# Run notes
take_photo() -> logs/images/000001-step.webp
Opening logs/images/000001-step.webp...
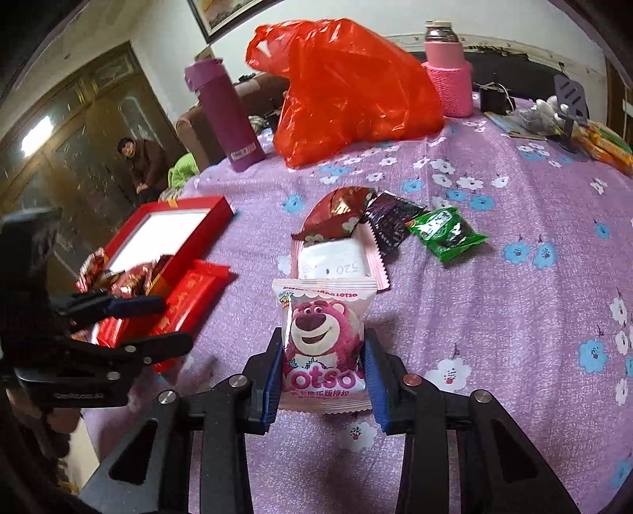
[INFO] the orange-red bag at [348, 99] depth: 25.5 cm
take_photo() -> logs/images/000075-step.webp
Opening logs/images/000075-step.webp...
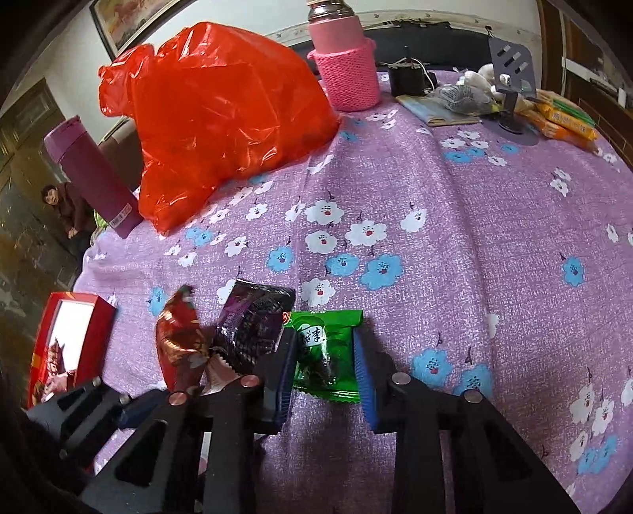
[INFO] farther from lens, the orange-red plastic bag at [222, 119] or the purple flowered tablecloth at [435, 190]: the orange-red plastic bag
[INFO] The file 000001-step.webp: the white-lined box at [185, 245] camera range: 22.5 cm
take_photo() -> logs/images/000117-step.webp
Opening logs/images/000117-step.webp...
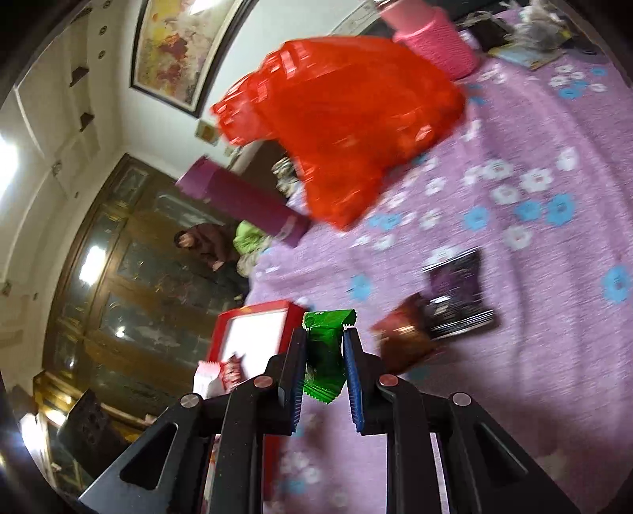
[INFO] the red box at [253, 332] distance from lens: 36.6 cm
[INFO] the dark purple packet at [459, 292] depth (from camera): 12.9 cm
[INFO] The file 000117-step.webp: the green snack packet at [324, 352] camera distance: 11.6 cm
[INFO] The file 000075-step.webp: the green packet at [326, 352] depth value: 10.9 cm
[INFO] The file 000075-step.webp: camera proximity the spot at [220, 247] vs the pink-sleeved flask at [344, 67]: the spot at [220, 247]
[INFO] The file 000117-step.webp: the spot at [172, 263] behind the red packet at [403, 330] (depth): 255.2 cm
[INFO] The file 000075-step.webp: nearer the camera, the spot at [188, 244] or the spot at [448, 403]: the spot at [448, 403]
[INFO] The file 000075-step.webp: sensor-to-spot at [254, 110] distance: 18.9 cm
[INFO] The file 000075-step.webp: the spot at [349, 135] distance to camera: 22.9 cm
